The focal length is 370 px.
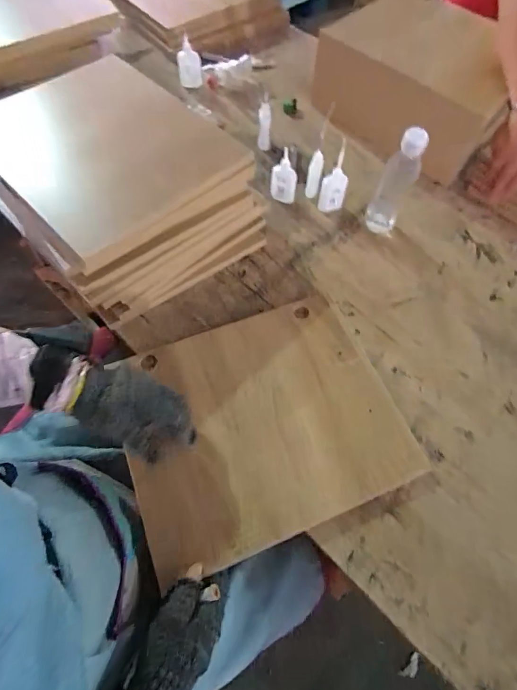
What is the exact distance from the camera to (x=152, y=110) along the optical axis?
599mm

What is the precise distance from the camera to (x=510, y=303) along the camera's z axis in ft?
2.010

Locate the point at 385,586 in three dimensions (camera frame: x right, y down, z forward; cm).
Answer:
(14.9, 28.3, 43.4)

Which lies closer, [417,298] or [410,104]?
[417,298]

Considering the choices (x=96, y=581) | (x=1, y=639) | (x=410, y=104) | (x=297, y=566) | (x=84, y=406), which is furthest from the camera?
(x=410, y=104)

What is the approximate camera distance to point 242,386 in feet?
1.769

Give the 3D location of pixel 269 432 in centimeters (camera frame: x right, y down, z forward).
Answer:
(1.5, 11.9, 50.6)

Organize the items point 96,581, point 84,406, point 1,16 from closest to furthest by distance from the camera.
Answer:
point 96,581
point 84,406
point 1,16

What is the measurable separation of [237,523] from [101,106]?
0.656m

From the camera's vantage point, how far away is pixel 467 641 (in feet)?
1.322

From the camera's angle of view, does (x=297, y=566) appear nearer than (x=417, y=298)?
Yes

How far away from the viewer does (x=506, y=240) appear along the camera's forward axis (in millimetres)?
664

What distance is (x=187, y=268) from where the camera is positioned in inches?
23.25

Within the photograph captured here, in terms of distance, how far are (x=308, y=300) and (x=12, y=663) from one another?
512 millimetres

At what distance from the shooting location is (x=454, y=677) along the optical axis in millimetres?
388

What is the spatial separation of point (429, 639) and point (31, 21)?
1.302 m

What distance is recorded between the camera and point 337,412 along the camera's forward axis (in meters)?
0.520

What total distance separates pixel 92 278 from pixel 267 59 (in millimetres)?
770

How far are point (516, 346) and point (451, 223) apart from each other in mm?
255

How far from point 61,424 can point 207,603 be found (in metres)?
0.312

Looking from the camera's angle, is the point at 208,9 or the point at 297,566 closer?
the point at 297,566

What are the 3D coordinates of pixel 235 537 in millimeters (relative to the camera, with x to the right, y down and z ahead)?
(-27, 226, 437)

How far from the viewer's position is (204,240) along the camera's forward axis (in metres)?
0.589
